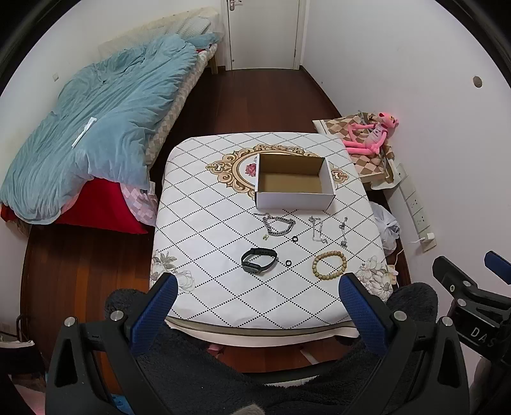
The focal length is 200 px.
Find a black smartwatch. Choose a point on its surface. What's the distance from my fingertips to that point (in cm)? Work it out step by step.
Where the fingertips would meet: pixel (256, 268), depth ≈ 13.1 cm
Black smartwatch: pixel (247, 265), depth ≈ 38.5 cm
Forward = object depth - fingertip depth = 38.5 - 13.1 = 25.4 cm
Right of the fingertips ≈ -1.7 cm
Down from the fingertips ≈ 6.3 cm
Total distance = √(forward² + right² + down²) = √(25.4² + (-1.7)² + 6.3²) = 26.2 cm
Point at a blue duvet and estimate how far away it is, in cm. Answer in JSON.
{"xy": [130, 90], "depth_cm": 63.4}
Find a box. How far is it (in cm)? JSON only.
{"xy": [290, 182], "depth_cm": 51.9}
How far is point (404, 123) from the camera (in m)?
0.670
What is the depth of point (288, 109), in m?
1.465
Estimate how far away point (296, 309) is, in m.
0.368
